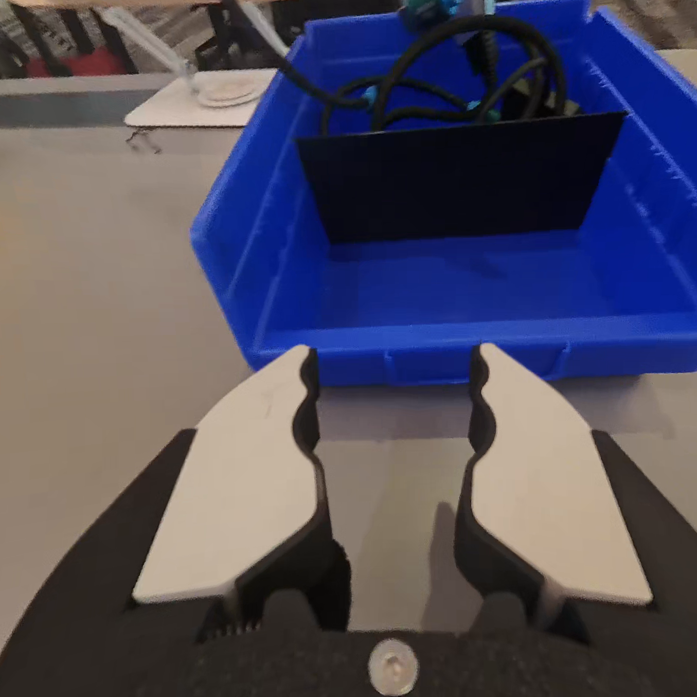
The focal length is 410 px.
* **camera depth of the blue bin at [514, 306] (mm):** 249
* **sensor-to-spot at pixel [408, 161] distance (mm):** 263
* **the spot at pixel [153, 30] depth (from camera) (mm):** 3948
